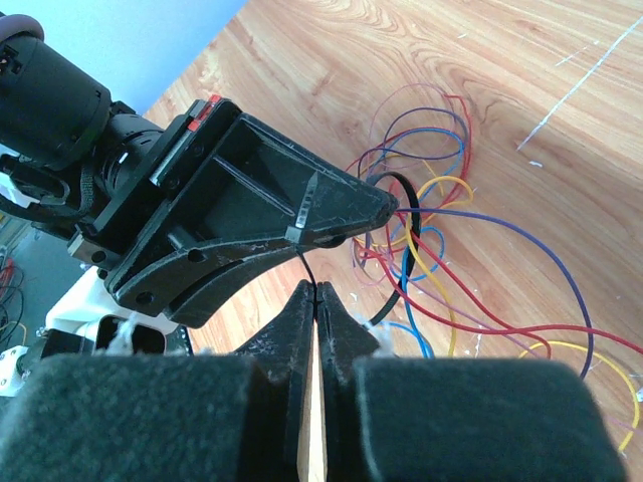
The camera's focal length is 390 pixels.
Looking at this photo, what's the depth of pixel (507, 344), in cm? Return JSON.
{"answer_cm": 25.4}
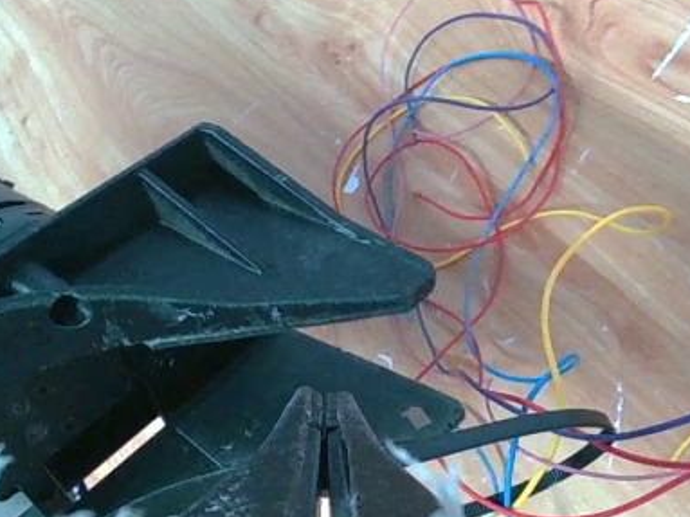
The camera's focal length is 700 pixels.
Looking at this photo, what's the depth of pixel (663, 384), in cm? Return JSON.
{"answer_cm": 27.2}
